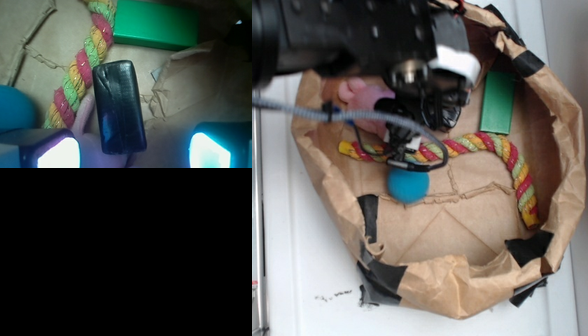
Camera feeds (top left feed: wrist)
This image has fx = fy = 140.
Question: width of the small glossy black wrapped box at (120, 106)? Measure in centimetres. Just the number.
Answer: 2.1

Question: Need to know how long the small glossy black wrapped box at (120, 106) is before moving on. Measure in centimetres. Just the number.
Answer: 4.6

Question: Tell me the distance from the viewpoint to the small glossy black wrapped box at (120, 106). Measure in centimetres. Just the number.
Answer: 6.9

